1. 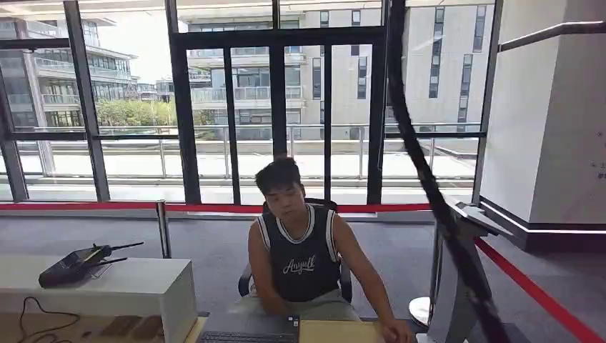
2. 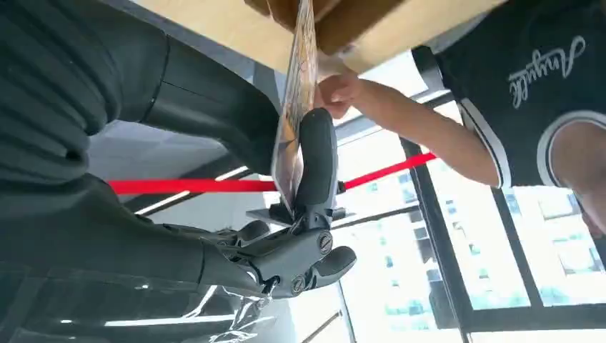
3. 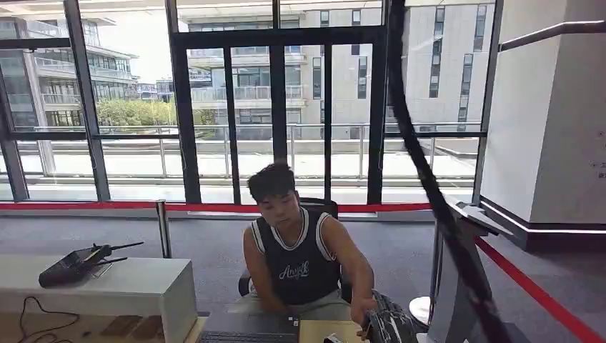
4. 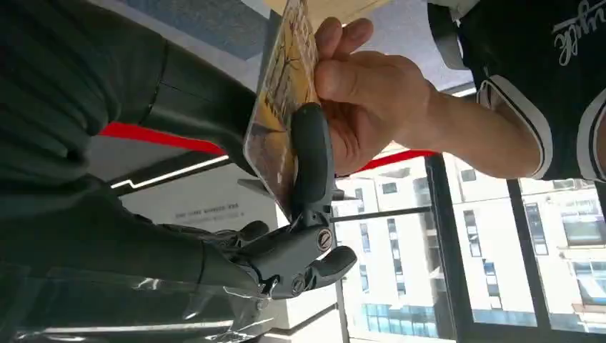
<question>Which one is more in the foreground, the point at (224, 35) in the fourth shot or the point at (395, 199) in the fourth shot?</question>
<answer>point at (224, 35) in the fourth shot</answer>
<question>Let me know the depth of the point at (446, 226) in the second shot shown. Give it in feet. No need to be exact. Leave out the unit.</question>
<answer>11</answer>
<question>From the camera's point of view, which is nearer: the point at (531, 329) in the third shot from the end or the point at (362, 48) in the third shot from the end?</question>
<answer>point at (362, 48) in the third shot from the end</answer>
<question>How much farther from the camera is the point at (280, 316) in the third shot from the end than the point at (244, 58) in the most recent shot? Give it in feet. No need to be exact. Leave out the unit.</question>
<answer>3</answer>
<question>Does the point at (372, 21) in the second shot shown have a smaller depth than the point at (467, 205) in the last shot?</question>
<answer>Yes</answer>
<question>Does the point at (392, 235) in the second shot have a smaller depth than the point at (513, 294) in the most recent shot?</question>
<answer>No</answer>
